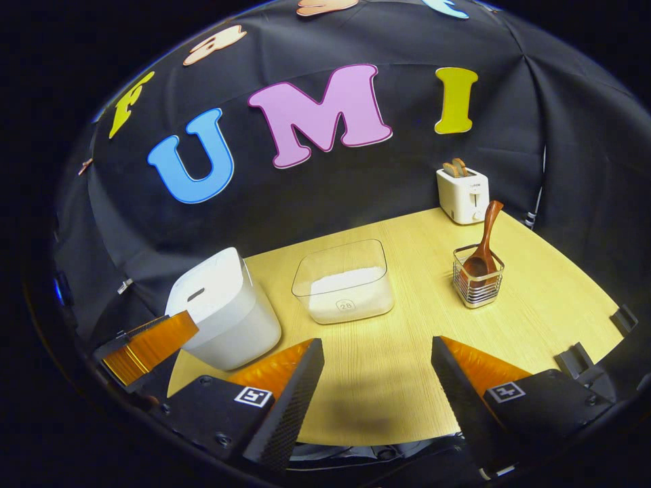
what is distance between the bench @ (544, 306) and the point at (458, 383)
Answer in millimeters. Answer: 398 millimeters
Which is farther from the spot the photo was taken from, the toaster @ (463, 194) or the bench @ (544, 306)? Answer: The toaster
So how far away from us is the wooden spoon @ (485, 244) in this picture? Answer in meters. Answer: 0.321 meters
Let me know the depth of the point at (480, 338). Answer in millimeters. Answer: 275 millimeters
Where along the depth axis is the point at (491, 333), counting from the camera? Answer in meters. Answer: 0.272 meters
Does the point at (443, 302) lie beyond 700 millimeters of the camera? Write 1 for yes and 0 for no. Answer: 0
